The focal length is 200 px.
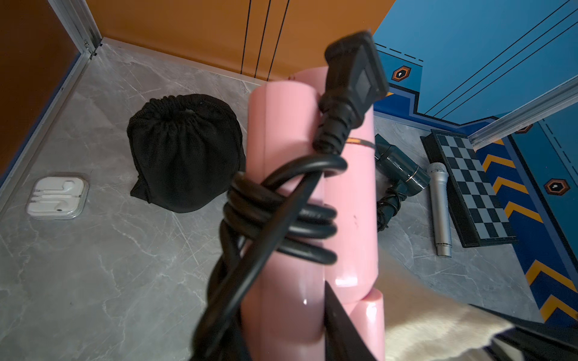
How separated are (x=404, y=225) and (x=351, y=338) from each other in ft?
1.679

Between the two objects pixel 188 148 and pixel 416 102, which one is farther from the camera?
pixel 416 102

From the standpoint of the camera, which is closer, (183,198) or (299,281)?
(299,281)

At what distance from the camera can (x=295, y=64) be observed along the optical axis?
1.715 feet

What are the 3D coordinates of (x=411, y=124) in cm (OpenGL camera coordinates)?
(41.6, 16.1, -65.3)

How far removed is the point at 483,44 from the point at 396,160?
0.319 m

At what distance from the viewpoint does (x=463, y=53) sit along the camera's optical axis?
489 millimetres

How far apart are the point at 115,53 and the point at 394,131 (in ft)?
2.406

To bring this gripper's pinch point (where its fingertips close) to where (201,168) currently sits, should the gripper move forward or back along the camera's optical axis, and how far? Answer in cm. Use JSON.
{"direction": "forward", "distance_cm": 14.7}

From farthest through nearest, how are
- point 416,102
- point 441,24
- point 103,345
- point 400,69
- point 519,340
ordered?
point 416,102 → point 400,69 → point 441,24 → point 103,345 → point 519,340

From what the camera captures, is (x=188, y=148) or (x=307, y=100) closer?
(x=307, y=100)

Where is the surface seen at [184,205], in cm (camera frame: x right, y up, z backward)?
(-14.3, -3.7, -29.3)

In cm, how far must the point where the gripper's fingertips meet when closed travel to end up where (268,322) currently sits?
2.8

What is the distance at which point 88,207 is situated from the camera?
320 mm

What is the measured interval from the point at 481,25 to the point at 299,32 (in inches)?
15.40

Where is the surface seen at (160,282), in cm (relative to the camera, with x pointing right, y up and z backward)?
(-18.7, -15.1, -31.0)

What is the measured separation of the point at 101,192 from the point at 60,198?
0.047 m

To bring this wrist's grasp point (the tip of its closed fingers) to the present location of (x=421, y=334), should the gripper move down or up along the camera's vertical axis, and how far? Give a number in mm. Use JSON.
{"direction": "down", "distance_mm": 68}

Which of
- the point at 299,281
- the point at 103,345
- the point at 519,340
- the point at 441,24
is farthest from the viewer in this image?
the point at 441,24

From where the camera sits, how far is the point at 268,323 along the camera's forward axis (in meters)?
0.068

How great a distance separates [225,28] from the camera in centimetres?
45.0

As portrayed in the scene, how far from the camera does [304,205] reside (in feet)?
0.229

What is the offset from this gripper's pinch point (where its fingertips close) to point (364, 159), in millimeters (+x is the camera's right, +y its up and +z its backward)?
(43, 59, -11)

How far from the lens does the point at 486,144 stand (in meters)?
0.725

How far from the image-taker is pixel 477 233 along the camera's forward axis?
498 millimetres

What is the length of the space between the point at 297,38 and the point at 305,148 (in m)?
0.484

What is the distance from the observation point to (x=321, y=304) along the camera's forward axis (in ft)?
0.241
